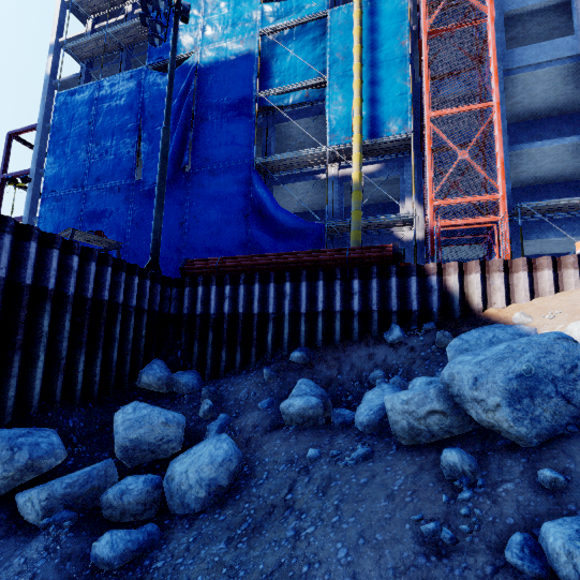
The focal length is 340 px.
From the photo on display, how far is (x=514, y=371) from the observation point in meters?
3.82

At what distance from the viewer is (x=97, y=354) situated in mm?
8527

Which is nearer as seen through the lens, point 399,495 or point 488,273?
point 399,495

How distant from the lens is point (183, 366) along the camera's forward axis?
10.6m

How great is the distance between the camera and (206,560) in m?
3.86

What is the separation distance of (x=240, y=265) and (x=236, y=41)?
1707 centimetres

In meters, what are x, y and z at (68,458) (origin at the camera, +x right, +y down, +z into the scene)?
(-4.51, 3.42, 6.69)

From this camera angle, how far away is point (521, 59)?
17.5 m

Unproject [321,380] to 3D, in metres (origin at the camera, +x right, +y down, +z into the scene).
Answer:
(0.76, 2.25, 8.42)

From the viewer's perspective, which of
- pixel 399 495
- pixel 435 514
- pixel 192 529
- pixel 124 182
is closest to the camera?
pixel 435 514

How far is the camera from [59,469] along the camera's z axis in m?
6.35

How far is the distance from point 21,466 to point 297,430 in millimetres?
4617

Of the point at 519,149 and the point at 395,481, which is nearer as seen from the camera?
the point at 395,481

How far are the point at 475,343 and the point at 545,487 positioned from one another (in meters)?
3.20

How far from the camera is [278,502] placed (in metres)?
4.50

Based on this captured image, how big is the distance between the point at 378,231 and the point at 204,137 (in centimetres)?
1137

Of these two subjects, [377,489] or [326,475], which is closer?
[377,489]

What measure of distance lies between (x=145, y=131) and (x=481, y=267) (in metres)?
20.8

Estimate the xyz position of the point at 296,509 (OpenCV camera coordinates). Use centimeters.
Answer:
(8, 276, 415)

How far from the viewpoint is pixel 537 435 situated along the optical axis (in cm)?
362

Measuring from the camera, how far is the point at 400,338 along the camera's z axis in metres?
8.61

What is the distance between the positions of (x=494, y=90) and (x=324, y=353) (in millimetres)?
13336

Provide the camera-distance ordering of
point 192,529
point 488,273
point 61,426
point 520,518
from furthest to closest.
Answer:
1. point 488,273
2. point 61,426
3. point 192,529
4. point 520,518
